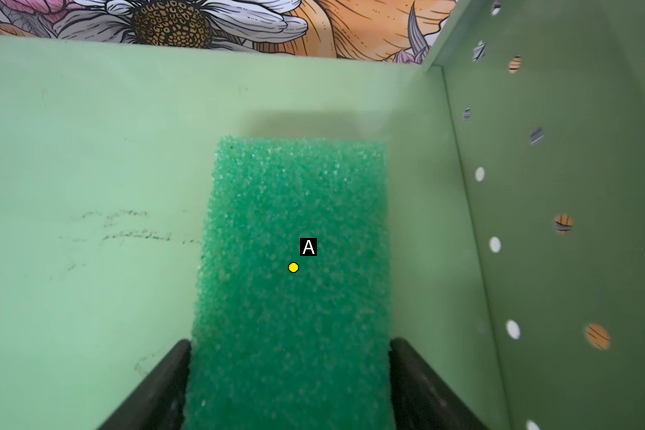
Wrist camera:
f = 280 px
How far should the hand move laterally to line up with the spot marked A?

Roughly 2 mm to the right.

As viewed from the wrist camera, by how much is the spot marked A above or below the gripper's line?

26 mm up.

